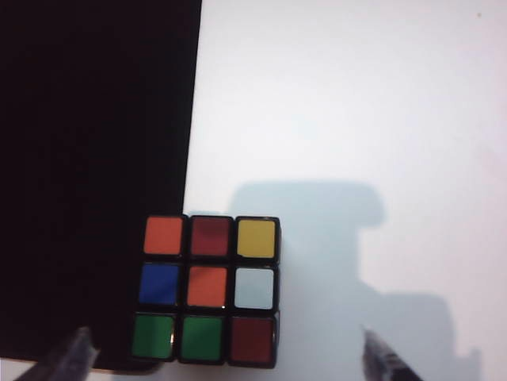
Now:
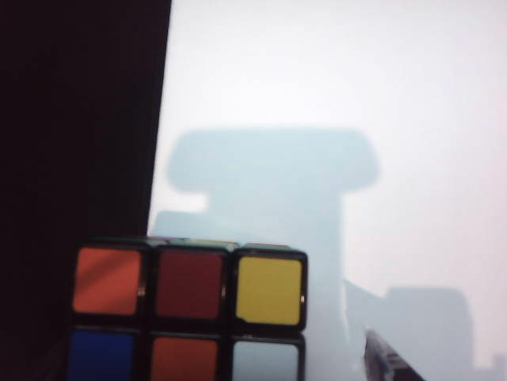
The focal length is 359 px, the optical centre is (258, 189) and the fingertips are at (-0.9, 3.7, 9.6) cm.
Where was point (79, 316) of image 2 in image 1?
[148, 255]
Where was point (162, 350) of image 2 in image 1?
[194, 274]
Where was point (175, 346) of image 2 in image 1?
[202, 271]
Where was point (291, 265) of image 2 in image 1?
[269, 223]
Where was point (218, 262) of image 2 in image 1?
[226, 223]
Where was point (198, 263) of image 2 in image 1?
[215, 224]
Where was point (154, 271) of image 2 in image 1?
[190, 230]
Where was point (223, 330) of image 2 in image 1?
[230, 262]
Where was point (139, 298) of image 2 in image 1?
[181, 245]
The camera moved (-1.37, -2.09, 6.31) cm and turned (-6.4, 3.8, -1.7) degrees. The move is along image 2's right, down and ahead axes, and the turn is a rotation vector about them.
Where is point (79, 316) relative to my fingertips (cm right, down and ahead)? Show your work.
In image 1: (148, 255)
Lens distortion: small
Corrected for the turn = (148, 255) rotated by (6.4, -3.8, 1.7) degrees = (122, 212)
Parallax in y = 212 − 316 = -104 px
Pixels from centre = 212 − 189 = 23 px
Depth = (focal length × move down − pixels from centre × move ahead) / parallax = (359 × (-2.09) − 23 × 6.31) / (-104) = (-750.31 − 145.13) / (-104) = -895.44 / (-104) = 8.6 cm
Right of the camera = (x − centre x) × depth / focal length = (79 − 258) × 8.6 / 359 = -4.3 cm
Down from the camera = (y − centre y) × depth / focal length = (316 − 189) × 8.6 / 359 = 3.0 cm
From the fingertips = (right, down, depth) − fingertips = (-4.3, 3.0, 8.6) − (-0.9, 3.7, 9.6) = (-3.4, -0.7, -1.0) cm
Would the fingertips close on that exact spot? maybe
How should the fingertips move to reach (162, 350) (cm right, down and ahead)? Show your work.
In image 1: (194, 274)
Lens distortion: small
Corrected for the turn = (194, 274) rotated by (6.4, -3.8, 1.7) degrees = (169, 231)
Parallax in y = 231 − 350 = -119 px
Pixels from centre = 231 − 189 = 42 px
Depth = (focal length × move down − pixels from centre × move ahead) / parallax = (359 × (-2.09) − 42 × 6.31) / (-119) = (-750.31 − 265.02) / (-119) = -1015.33 / (-119) = 8.5 cm
Right of the camera = (x − centre x) × depth / focal length = (162 − 258) × 8.5 / 359 = -2.3 cm
Down from the camera = (y − centre y) × depth / focal length = (350 − 189) × 8.5 / 359 = 3.8 cm
From the fingertips = (right, down, depth) − fingertips = (-2.3, 3.8, 8.5) − (-0.9, 3.7, 9.6) = (-1.4, 0.1, -1.1) cm
Would the fingertips close on that exact spot? yes
